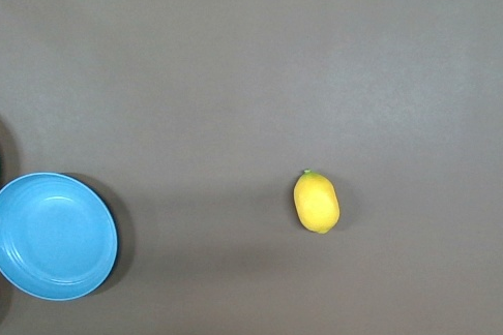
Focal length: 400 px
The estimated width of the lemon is 0.059 m.
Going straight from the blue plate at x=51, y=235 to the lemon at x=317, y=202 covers 0.421 m.
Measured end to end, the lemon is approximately 0.092 m.
